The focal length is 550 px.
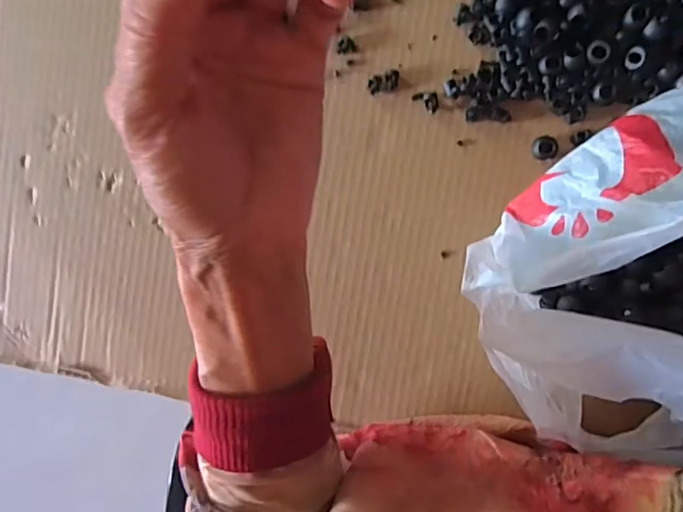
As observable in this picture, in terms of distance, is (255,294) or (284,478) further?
(284,478)

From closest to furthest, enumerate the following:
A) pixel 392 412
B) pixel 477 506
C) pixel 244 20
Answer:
pixel 244 20
pixel 477 506
pixel 392 412

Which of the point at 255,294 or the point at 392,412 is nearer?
the point at 255,294

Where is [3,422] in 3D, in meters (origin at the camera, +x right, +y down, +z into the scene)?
(-0.934, 0.462, 1.517)

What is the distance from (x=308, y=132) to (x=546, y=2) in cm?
20.9

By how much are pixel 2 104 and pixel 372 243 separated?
27.5cm

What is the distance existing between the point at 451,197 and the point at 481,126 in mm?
48

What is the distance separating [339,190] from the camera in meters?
0.364

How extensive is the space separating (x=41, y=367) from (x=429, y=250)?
290mm

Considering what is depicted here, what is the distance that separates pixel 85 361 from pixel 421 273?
9.63 inches

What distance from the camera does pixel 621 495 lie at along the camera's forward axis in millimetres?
284

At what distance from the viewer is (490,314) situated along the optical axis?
28.1 centimetres

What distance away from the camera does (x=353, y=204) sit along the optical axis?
36.5cm

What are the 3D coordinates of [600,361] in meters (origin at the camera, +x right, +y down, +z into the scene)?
(0.131, 0.054, 0.278)

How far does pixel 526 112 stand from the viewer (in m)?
0.346

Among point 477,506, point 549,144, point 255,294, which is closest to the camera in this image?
point 255,294

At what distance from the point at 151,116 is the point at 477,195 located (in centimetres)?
24.0

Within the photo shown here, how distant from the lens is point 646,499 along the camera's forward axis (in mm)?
273

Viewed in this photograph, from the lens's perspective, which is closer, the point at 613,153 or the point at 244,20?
the point at 244,20

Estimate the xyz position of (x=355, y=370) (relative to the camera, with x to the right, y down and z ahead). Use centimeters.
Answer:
(0.9, 7.8, 37.4)

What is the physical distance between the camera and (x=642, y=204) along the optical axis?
25.0 cm

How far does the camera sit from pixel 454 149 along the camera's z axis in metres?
0.353

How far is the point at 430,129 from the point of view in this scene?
0.354m
